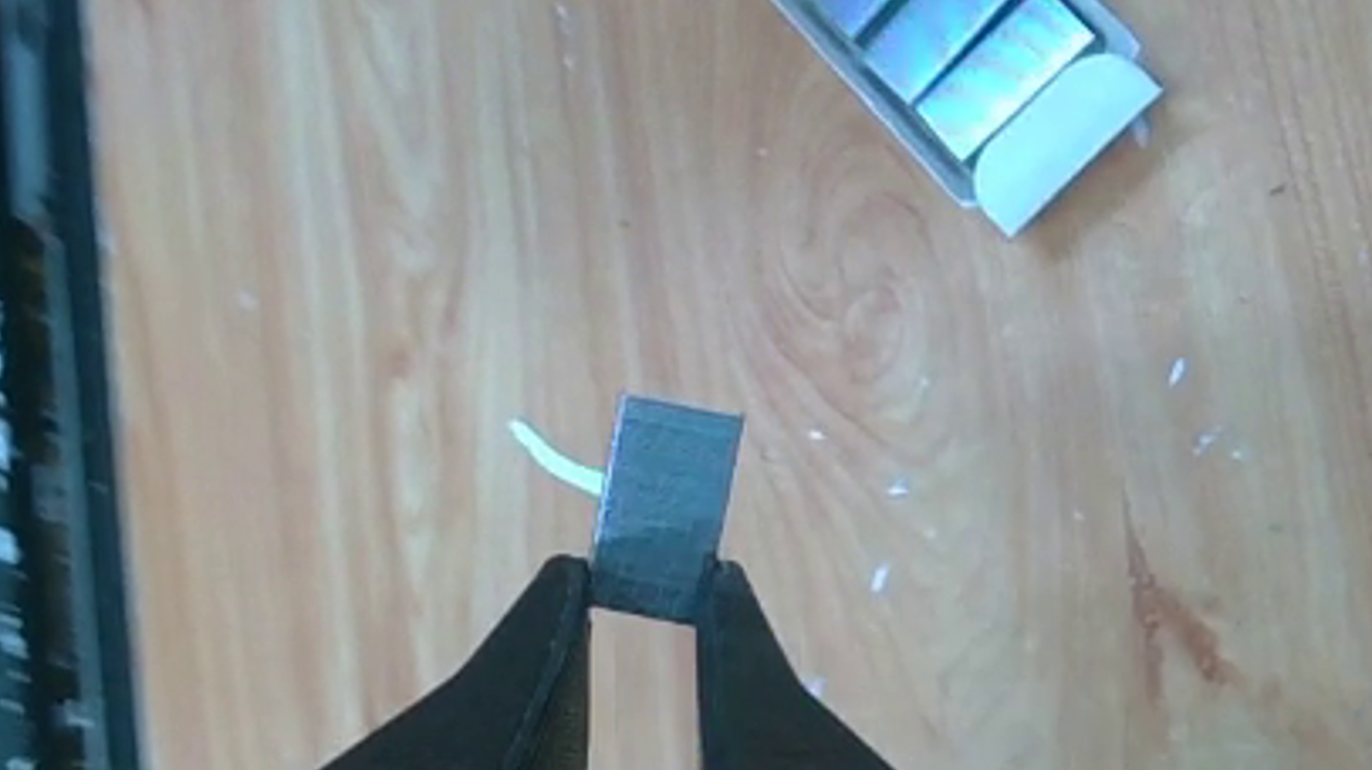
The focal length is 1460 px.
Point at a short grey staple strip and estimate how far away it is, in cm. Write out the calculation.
Position in the image: (667, 508)
Edges: (641, 616), (682, 407)
Span in pixels = sqrt((682 - 641)^2 + (616 - 407)^2) = 213 px
Physical span: about 2.1 cm
Distance from the camera = focal length * physical span / span in pixels = 1460 * 2.1 / 213 = 14.4 cm
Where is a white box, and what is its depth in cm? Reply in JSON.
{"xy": [951, 18], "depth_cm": 22.2}
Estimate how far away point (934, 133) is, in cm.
22.2
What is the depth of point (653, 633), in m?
0.245
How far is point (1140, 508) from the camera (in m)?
0.210
